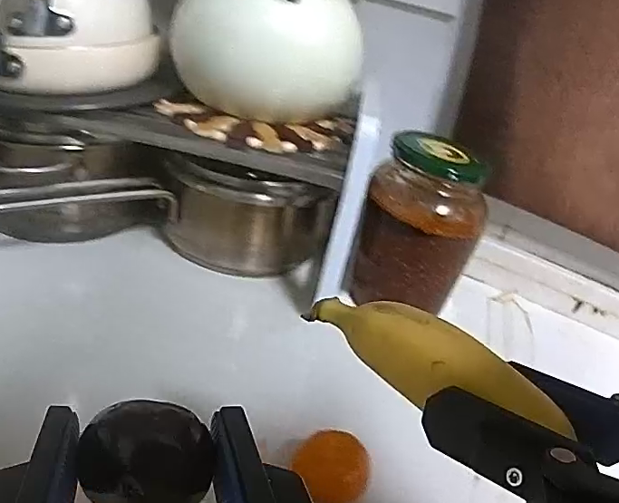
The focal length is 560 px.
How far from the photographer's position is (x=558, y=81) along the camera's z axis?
0.455 meters

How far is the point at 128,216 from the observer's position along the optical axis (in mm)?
491

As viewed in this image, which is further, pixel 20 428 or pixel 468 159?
pixel 468 159

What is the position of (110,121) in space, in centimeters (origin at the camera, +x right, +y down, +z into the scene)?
(-14.6, -10.0, 39.3)

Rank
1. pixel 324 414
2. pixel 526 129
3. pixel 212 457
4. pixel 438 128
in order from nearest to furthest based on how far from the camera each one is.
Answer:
1. pixel 212 457
2. pixel 324 414
3. pixel 526 129
4. pixel 438 128

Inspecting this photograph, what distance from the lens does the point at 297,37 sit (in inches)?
15.27

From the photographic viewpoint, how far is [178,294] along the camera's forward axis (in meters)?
0.439

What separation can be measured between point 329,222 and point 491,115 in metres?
0.183

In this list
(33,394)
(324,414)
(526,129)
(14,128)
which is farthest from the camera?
(526,129)

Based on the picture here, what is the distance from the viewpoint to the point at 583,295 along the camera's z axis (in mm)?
549

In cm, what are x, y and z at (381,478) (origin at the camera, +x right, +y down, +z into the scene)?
(5.1, 13.8, 32.9)

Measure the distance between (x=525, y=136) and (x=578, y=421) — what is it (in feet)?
1.257

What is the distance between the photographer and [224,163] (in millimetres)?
426

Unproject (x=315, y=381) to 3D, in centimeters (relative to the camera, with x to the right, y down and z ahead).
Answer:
(0.7, 9.1, 38.9)

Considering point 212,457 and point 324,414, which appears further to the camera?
point 324,414

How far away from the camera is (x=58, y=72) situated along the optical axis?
389mm

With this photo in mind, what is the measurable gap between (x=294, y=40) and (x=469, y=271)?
1.012ft

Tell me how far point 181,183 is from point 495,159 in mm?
289

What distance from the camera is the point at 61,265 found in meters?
0.432

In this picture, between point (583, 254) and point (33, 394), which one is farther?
point (583, 254)

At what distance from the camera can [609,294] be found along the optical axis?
21.30 inches

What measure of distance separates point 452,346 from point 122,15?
0.380 metres

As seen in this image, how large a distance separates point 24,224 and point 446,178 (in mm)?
350
